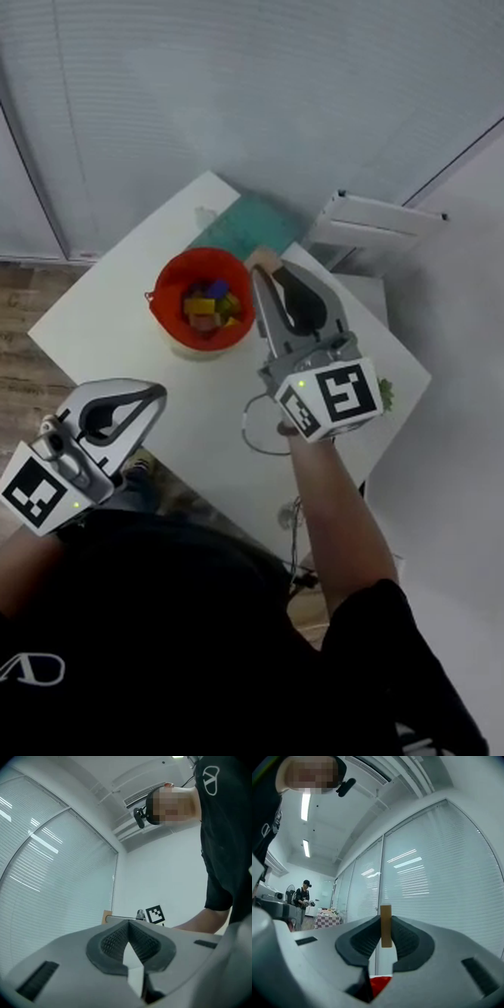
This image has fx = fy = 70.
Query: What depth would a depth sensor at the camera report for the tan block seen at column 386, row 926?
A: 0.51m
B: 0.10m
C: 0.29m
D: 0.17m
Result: B: 0.10m
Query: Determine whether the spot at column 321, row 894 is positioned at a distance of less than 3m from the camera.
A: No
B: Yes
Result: A: No
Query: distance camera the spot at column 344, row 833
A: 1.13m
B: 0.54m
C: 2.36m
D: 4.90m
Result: C: 2.36m
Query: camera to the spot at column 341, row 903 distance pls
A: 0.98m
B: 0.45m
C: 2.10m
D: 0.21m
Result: C: 2.10m
